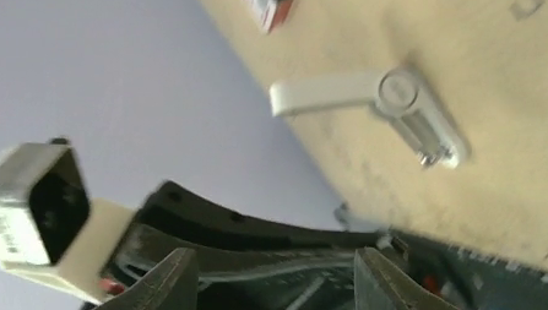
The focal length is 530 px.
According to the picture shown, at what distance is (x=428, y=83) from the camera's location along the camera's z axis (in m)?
0.282

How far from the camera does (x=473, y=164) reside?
29.3 cm

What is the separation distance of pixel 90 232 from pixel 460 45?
0.185 metres

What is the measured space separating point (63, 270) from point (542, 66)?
207mm

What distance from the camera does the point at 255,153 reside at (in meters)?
0.815

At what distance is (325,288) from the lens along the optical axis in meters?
0.238

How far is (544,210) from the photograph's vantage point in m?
0.256

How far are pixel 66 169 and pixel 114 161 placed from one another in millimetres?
579

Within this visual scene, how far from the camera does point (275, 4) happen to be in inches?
14.76

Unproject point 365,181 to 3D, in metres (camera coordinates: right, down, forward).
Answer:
(0.093, 0.028, 0.538)

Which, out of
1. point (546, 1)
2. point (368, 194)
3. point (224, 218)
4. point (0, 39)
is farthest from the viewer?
point (0, 39)

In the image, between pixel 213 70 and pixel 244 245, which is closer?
pixel 244 245

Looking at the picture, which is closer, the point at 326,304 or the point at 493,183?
the point at 326,304

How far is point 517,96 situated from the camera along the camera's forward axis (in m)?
0.218

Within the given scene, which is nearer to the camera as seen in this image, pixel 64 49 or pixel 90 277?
pixel 90 277

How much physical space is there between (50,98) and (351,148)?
49.4 centimetres

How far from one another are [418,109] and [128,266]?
16.7 centimetres

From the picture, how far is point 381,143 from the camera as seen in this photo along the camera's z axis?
416 millimetres

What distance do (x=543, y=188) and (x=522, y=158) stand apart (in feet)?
0.054

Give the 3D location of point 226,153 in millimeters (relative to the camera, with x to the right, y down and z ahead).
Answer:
(-72, 0, 811)

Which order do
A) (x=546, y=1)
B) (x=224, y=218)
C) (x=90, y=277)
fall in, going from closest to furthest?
(x=546, y=1)
(x=90, y=277)
(x=224, y=218)

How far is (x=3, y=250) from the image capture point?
227 millimetres

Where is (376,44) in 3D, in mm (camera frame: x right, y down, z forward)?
(58, -62, 307)
